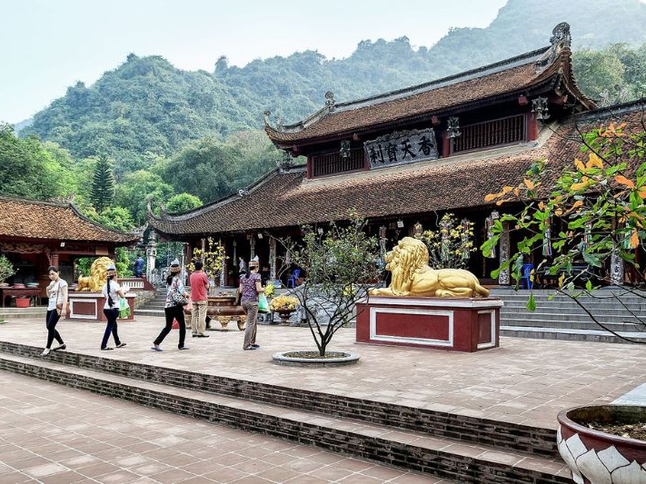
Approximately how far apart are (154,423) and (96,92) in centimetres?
8107

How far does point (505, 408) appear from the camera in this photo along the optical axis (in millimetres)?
4583

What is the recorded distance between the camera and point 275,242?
21678mm

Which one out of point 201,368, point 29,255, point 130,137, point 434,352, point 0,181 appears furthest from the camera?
point 130,137

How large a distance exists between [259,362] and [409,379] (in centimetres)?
212

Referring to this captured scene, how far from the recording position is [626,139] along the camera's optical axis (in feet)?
10.9

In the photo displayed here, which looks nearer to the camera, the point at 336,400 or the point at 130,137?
the point at 336,400

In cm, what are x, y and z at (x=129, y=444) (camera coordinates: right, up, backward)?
(-164, -172, -463)

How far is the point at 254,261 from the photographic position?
28.3 ft

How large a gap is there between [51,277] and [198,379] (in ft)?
12.3

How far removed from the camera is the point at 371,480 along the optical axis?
12.7 ft

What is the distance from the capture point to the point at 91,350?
8.37 meters

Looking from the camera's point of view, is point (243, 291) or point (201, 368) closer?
point (201, 368)

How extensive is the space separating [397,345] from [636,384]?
3.85 metres

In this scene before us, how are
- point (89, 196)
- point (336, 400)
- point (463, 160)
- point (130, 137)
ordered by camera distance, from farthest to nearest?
point (130, 137) > point (89, 196) > point (463, 160) > point (336, 400)

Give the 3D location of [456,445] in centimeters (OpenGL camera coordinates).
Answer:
(101, -154, -419)

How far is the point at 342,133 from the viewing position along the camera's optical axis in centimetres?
1988

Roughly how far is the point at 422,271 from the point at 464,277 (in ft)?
2.28

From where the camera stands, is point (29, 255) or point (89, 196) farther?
point (89, 196)

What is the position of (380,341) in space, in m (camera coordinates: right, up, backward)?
(0.94, -1.64, -9.06)

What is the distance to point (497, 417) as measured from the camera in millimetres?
4278

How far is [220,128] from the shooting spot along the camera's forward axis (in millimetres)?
70868

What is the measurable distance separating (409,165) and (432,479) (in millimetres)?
15897
